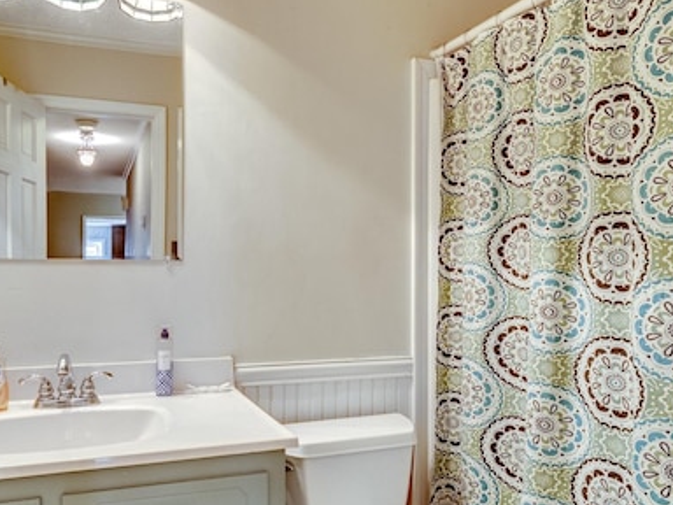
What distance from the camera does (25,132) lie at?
143cm

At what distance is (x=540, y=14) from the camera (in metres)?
1.56

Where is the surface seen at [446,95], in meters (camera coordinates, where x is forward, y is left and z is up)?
(1.91, -0.36, 0.52)

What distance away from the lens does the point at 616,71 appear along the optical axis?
4.42ft

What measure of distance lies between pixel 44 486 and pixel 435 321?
1.31 meters

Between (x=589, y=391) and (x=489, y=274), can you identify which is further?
(x=489, y=274)

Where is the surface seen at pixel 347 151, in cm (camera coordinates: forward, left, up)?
(183, -3, 33)

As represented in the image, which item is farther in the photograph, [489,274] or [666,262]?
[489,274]

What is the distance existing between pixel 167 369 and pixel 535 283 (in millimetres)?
1022

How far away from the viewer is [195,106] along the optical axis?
161cm

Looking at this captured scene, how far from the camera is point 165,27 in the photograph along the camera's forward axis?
1.60 meters

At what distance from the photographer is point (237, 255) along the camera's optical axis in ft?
5.40

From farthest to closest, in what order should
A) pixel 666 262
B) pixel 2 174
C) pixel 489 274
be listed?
pixel 489 274 → pixel 2 174 → pixel 666 262

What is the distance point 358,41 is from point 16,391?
1503mm

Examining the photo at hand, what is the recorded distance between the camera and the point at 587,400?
1.36m

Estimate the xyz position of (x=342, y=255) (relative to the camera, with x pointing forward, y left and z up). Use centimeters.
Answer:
(180, -1, -1)

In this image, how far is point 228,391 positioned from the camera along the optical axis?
1562mm

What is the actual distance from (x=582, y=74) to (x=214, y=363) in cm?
124

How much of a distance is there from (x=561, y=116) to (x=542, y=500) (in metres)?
0.97

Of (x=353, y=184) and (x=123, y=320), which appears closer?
(x=123, y=320)

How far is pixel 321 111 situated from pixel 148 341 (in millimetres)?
910

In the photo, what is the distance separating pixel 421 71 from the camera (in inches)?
76.0

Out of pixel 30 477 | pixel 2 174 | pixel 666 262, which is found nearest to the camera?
pixel 30 477
